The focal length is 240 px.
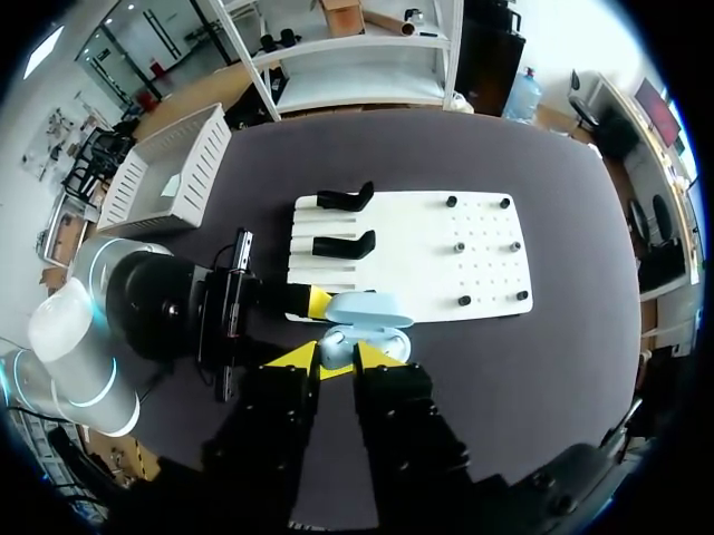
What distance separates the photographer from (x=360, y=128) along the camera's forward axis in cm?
33.8

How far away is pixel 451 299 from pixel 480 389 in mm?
116

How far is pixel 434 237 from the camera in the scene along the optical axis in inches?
10.19

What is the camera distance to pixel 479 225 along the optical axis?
0.831ft

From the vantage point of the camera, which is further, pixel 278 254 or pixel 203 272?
pixel 278 254

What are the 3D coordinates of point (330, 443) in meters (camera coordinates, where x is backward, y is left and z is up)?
(-0.213, 0.014, -0.214)

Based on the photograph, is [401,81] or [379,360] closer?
[379,360]

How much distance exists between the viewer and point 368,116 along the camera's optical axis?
0.346 metres

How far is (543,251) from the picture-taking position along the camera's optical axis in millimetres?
234

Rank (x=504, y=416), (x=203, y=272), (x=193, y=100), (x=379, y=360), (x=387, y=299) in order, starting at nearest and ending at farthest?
(x=379, y=360)
(x=387, y=299)
(x=203, y=272)
(x=504, y=416)
(x=193, y=100)

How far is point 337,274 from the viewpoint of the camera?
0.264 metres

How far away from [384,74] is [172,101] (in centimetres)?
318.6

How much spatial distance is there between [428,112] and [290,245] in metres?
0.325

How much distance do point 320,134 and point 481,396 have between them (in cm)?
43.7

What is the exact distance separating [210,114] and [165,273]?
1.295ft

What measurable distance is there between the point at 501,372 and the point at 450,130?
1.174 feet

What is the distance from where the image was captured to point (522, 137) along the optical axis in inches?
11.46

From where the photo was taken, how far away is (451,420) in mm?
200

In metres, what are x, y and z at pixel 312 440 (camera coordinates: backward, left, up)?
(-0.217, 0.036, -0.214)

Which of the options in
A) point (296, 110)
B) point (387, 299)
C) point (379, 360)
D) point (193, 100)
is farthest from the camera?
point (193, 100)

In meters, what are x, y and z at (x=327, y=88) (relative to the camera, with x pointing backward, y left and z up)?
(-1.267, 0.105, 1.142)

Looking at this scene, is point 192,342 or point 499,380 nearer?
point 192,342

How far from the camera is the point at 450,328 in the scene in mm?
234
